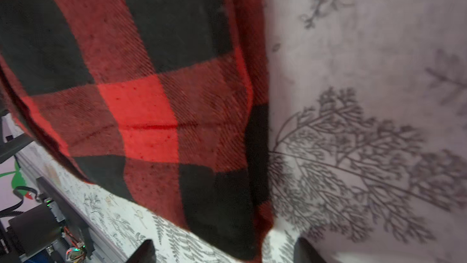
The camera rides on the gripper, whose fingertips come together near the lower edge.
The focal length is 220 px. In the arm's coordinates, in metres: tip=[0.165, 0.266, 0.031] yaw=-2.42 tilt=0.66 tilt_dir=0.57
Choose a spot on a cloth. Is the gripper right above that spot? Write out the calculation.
Cloth: pixel (120, 31)
Going straight down, the gripper lands at: (248, 221)
Offset right in the image ≈ -0.039 m
Offset up in the image ≈ 0.083 m
Image right, in the arm's axes = (cos(yaw), sin(yaw)) = (cos(-2.42), sin(-2.42)) = (-0.751, -0.661)
Image up, in the arm's axes = (-sin(yaw), cos(yaw)) = (0.661, -0.751)
Move = offset right × image right + offset up × image up = -0.039 × (-0.751, -0.661) + 0.083 × (0.661, -0.751) = (0.084, -0.037) m
Target = tip + move = (0.165, 0.266) + (0.084, -0.037) = (0.249, 0.229) m
Length of the move = √(0.084² + (-0.037)²) = 0.092 m
Lined up (within 0.02 m)? 0.092 ≥ 0.02, so no
